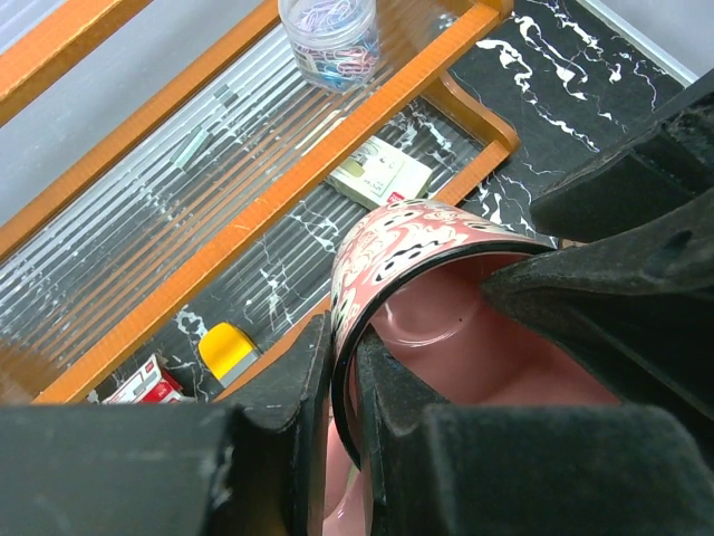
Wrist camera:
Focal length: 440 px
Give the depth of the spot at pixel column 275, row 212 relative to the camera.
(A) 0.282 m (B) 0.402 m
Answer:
(A) 0.282 m
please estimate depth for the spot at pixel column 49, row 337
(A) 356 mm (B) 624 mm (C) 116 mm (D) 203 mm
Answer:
(A) 356 mm
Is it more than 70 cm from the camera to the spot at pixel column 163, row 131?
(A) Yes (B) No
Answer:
(B) No
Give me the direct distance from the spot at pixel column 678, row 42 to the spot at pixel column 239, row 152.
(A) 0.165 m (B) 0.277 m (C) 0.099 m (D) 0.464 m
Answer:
(D) 0.464 m
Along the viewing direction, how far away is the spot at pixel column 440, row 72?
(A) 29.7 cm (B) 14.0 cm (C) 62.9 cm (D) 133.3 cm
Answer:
(A) 29.7 cm
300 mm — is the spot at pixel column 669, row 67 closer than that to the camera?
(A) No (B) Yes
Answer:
(A) No
